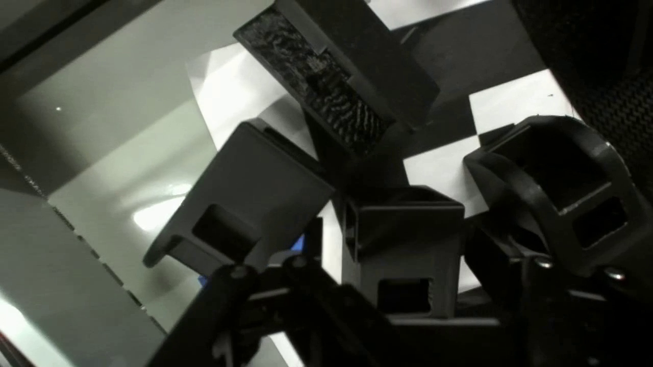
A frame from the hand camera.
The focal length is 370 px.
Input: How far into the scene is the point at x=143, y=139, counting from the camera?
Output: 18.0 centimeters
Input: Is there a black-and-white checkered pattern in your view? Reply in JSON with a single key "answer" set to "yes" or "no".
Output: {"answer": "yes"}
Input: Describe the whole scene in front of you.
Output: Several black plastic parts, some with rectangular openings, are gathered over a surface with a black-and-white checkered pattern. A pale, shiny surface reflecting bright light lies to the left, and a dark textured area is at the right. Dark gripper parts show along the bottom edge, with a small bit of blue visible just above them.
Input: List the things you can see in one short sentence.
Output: I can see several black plastic parts, a black-and-white checkered surface, a bit of something blue, and dark gripper parts at the bottom edge.
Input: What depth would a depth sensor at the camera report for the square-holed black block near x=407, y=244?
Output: 15.4 centimeters
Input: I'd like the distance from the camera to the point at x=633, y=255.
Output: 20.8 centimeters
